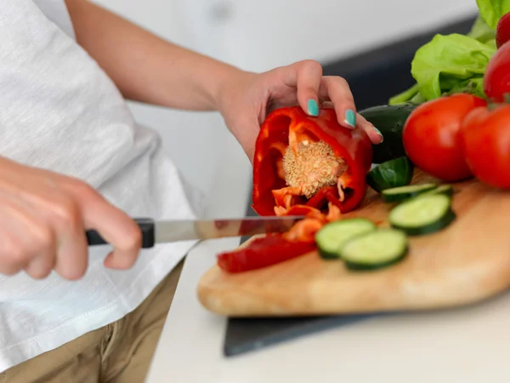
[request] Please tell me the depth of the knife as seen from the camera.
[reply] Roughly 26.4 inches
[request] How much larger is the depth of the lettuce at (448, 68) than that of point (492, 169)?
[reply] Roughly 7.3 inches
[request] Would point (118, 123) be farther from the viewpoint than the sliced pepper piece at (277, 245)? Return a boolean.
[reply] True
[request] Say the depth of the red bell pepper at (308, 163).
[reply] Roughly 29.5 inches
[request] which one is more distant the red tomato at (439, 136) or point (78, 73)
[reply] Point (78, 73)
